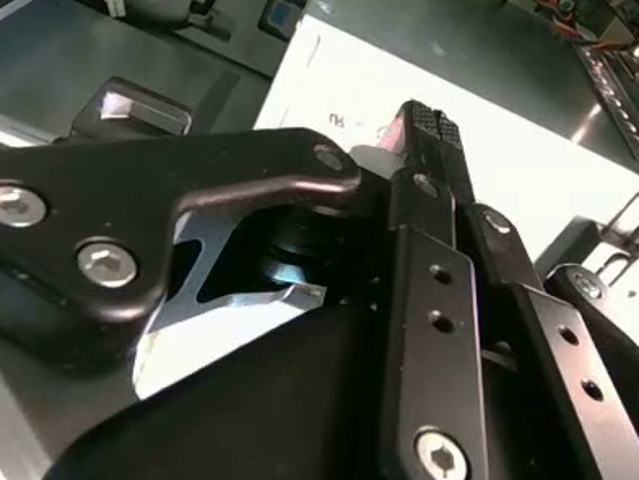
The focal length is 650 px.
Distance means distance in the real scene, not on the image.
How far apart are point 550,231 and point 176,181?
17.0 centimetres

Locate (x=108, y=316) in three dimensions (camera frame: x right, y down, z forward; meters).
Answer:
(-0.022, 0.008, 0.071)

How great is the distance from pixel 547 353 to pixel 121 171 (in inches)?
2.49

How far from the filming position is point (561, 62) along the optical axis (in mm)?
276

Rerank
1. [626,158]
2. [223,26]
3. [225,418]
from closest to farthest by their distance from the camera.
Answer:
1. [225,418]
2. [626,158]
3. [223,26]

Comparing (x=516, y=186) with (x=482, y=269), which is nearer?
(x=482, y=269)

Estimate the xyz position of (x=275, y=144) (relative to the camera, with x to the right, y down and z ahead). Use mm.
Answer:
(-7, -17, 111)

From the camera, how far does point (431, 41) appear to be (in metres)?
0.222

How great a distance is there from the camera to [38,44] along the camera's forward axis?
301 millimetres

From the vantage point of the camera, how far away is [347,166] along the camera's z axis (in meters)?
0.115

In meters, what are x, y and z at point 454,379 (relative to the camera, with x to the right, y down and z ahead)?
(0.016, 0.016, 0.075)

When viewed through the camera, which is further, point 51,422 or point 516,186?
point 516,186

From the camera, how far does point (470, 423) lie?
0.229ft

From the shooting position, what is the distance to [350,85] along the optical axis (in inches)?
8.01

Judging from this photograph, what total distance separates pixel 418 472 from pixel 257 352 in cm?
2.6

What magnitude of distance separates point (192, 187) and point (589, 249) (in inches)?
6.77

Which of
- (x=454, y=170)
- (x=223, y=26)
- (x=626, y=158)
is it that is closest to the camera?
(x=454, y=170)

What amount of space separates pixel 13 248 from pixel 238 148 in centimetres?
4.2

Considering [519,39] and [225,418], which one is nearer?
[225,418]

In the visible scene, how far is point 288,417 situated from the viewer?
72 mm

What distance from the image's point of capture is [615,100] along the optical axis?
264mm

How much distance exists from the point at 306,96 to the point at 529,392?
0.466 ft

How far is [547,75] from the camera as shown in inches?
9.88
